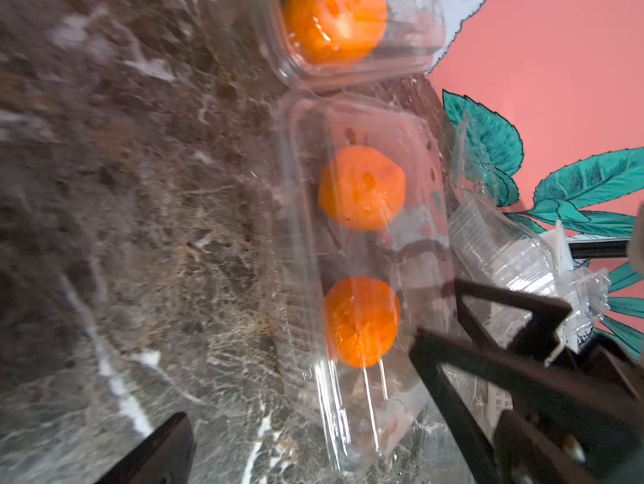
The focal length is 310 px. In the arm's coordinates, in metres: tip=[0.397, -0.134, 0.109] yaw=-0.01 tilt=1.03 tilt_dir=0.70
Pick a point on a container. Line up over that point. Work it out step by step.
Container: at (341, 33)
Going straight down, the gripper lands at: (194, 377)
Error right in the image ≈ 0.043 m
Error up in the image ≈ 0.171 m
Image right, in the arm's axes = (cos(yaw), sin(yaw)) = (cos(-0.01), sin(-0.01)) = (1.000, -0.010)
Image up, in the arm's axes = (-sin(yaw), cos(yaw)) = (0.010, 1.000)
Move = error right × image right + error up × image up = 0.043 × (1.000, -0.010) + 0.171 × (0.010, 1.000) = (0.045, 0.171) m
Goal = tip + move = (0.397, -0.134) + (0.045, 0.171) = (0.442, 0.037) m
Length of the move = √(0.045² + 0.171²) = 0.177 m
Lined up to begin with (within 0.02 m)? 0.177 ≥ 0.02, so no
